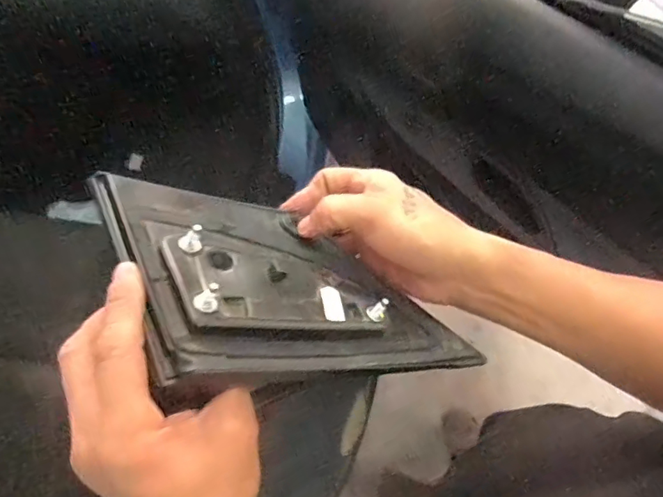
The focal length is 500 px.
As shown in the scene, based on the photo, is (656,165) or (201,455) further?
(656,165)

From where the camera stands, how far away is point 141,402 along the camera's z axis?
0.247 meters

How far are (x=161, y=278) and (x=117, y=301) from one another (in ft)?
0.078

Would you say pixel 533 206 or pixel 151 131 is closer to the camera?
pixel 533 206

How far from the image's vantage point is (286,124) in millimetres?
1160

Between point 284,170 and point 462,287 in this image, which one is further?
point 284,170

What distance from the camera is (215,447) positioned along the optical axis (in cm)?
26.3

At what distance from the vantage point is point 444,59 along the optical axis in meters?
0.613

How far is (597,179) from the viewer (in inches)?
20.94

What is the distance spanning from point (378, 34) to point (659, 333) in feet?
1.740

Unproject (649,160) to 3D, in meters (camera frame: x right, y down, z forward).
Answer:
(0.319, -0.088, 0.482)

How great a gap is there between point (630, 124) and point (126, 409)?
0.499m

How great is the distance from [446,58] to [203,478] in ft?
1.767

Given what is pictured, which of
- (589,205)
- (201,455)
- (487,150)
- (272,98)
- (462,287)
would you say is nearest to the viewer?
(201,455)

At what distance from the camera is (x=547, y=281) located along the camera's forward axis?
1.017ft

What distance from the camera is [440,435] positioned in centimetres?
125.2

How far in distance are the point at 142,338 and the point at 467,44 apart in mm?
499

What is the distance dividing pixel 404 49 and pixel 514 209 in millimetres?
255

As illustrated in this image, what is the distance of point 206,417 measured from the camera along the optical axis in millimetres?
264

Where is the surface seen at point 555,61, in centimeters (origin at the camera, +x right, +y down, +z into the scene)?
(23.3, -19.5, 50.8)

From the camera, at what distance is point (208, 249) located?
0.294m

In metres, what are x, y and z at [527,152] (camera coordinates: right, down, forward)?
(0.233, -0.113, 0.581)

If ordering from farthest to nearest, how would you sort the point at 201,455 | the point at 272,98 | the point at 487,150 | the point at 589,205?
the point at 272,98, the point at 487,150, the point at 589,205, the point at 201,455
